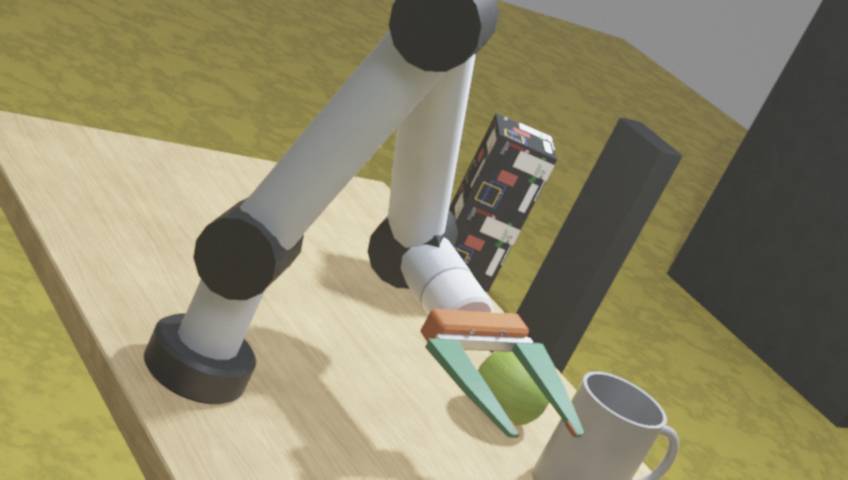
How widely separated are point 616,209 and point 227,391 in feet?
5.243

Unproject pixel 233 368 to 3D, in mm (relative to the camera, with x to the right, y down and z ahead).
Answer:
(-157, 106, 1156)

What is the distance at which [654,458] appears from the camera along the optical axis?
3.062 m

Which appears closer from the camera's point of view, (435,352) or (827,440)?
(435,352)

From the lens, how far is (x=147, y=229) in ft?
4.583

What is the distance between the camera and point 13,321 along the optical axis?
2.427m

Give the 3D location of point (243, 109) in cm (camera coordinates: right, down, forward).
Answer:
(-50.2, -36.3, 389.2)

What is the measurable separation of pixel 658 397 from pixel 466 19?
247.6 centimetres

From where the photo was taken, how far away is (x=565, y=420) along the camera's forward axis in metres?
1.166

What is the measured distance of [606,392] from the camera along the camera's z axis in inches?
51.39

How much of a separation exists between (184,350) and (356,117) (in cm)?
24.8

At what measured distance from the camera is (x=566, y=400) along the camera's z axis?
3.887ft

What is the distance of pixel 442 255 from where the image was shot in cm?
125.2

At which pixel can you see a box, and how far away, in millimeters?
(499,195), 1492 millimeters

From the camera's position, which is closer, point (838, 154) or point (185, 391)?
point (185, 391)

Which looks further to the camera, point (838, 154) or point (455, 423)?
point (838, 154)

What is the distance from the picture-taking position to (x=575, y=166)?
4.854 metres

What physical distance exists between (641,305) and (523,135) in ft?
8.083
